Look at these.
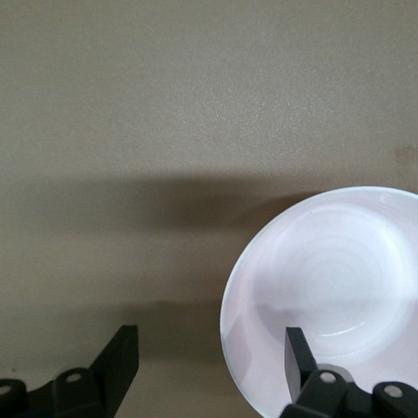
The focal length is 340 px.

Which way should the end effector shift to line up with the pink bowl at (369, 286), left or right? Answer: right
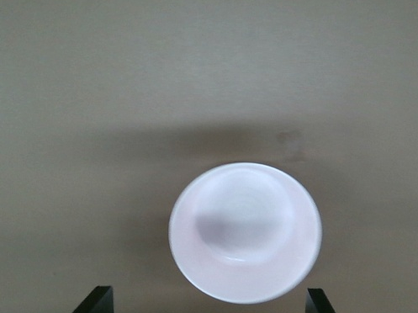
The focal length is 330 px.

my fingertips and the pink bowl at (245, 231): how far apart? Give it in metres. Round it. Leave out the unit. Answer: 0.15
